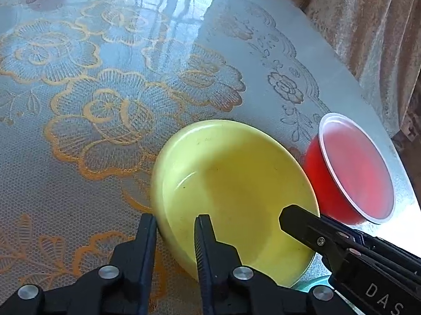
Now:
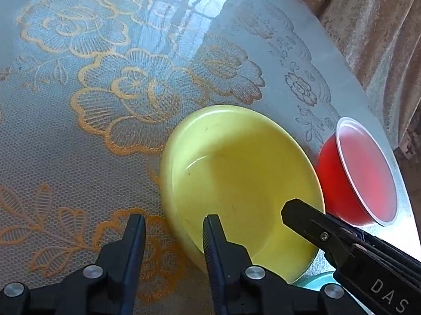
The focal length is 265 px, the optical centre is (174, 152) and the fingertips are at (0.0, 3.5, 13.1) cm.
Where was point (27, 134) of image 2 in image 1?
[6, 167]
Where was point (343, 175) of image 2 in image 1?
[329, 175]
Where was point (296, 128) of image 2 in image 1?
[281, 129]
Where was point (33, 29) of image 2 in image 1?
[7, 61]
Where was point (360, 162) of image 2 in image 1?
[350, 158]
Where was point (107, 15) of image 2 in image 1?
[78, 37]
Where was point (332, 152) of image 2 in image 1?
[316, 152]
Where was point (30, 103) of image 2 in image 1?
[6, 137]
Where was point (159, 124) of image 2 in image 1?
[132, 145]
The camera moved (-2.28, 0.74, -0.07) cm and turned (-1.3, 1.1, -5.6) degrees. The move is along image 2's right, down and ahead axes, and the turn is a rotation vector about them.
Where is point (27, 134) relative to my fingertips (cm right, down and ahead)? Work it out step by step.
Same point in image 1: (6, 167)
Lens distortion: too large to triangulate
Depth by eye ≈ 15.3 cm
Right of the camera ≈ -9.5 cm
Down from the camera ≈ -1.2 cm
From the fingertips = (right, down, depth) - fingertips = (-9.5, -1.2, 15.3) - (0.0, 3.5, 13.1) = (-9.5, -4.7, 2.2) cm
If I closed now, would that point be between the fingertips? no
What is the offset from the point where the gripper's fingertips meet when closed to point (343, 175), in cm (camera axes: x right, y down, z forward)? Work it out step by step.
Same point in image 1: (329, 175)
Lens distortion: too large to triangulate
Depth by eye ≈ 18.3 cm
Right of the camera ≈ 13.8 cm
Down from the camera ≈ 1.9 cm
From the fingertips = (right, down, depth) - fingertips = (13.8, 1.9, 18.3) - (0.0, 3.5, 13.1) = (13.8, -1.6, 5.2) cm
If I closed now, would that point be between the fingertips? no
